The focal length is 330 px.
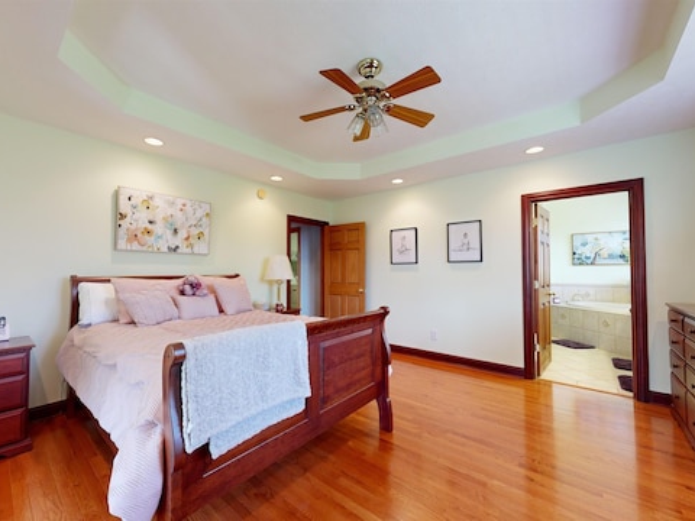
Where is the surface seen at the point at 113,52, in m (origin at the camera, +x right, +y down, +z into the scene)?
(-1.49, -1.32, 2.00)

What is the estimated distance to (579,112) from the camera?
2764mm

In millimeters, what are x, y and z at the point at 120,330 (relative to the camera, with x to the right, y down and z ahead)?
(-1619, 500, 2249)

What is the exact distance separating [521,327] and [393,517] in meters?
2.72

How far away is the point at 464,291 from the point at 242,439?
3.27m

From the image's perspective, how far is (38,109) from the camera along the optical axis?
230 centimetres

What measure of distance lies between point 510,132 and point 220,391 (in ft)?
10.4

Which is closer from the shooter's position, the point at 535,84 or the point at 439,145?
the point at 535,84

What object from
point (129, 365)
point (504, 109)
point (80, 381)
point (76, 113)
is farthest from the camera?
point (504, 109)

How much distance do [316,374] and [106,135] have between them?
2743 mm

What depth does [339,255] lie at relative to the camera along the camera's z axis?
521 centimetres

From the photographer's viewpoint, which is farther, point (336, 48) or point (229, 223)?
point (229, 223)

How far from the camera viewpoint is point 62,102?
2212 millimetres

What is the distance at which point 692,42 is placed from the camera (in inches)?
70.6

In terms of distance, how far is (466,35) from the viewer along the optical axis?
197 cm

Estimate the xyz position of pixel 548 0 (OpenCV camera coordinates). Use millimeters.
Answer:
(1028, -1343, 1740)

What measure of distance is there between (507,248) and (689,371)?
5.95 feet

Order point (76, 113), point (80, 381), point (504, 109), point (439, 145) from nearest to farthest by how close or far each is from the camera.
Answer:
1. point (80, 381)
2. point (76, 113)
3. point (504, 109)
4. point (439, 145)

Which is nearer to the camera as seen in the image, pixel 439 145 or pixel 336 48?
pixel 336 48

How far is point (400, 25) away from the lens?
6.10 feet

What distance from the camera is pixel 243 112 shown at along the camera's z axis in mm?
2794

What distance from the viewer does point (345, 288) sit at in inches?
201

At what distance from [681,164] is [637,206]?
1.41 feet
